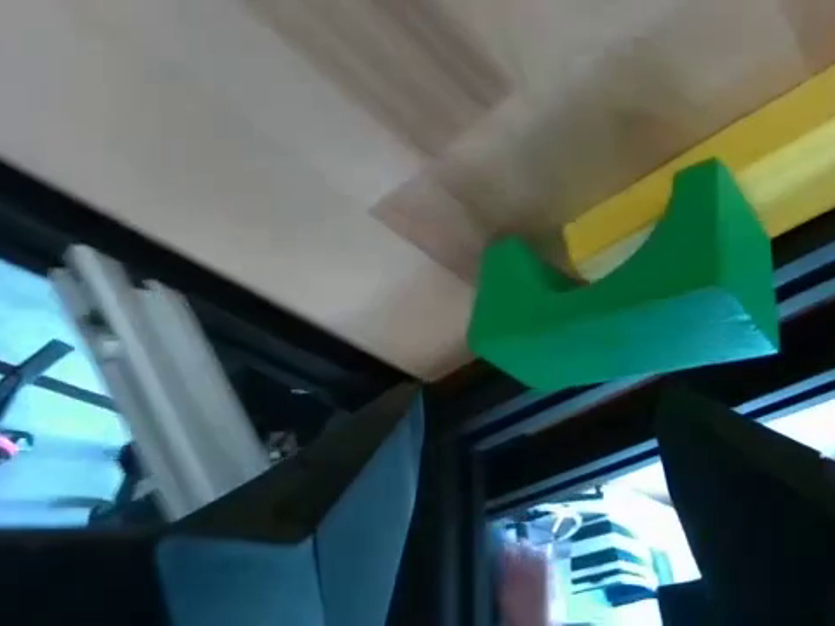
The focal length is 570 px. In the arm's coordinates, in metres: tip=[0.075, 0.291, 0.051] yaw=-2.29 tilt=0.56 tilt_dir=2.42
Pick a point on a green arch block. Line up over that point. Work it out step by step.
Green arch block: pixel (632, 303)
Where the gripper would land: (545, 335)
Offset right in the image ~ 0.015 m
Offset up in the image ~ 0.015 m
Image right, in the arm's axes = (cos(yaw), sin(yaw)) = (cos(-2.29), sin(-2.29)) = (-0.659, -0.752)
Image up, in the arm's axes = (-sin(yaw), cos(yaw)) = (0.752, -0.659)
Move = offset right * image right + offset up * image up = 0.015 * (-0.659, -0.752) + 0.015 * (0.752, -0.659) = (0.001, -0.021) m
New position = tip + move = (0.075, 0.291) + (0.001, -0.021) = (0.076, 0.270) m
Length of the move = sqrt(0.001**2 + (-0.021)**2) = 0.021 m
Lined up before the move (within 0.02 m)? 0.021 >= 0.02, so no
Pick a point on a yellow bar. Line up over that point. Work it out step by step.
Yellow bar: pixel (771, 146)
Where the gripper would land: (545, 335)
Offset right in the image ~ 0.045 m
Offset up in the image ~ 0.027 m
Image right, in the arm's axes = (cos(yaw), sin(yaw)) = (cos(-2.29), sin(-2.29)) = (-0.659, -0.752)
Image up, in the arm's axes = (-sin(yaw), cos(yaw)) = (0.752, -0.659)
Move = offset right * image right + offset up * image up = 0.045 * (-0.659, -0.752) + 0.027 * (0.752, -0.659) = (-0.009, -0.052) m
New position = tip + move = (0.075, 0.291) + (-0.009, -0.052) = (0.066, 0.239) m
Length of the move = sqrt((-0.009)**2 + (-0.052)**2) = 0.053 m
Lined up before the move (within 0.02 m)? 0.053 >= 0.02, so no
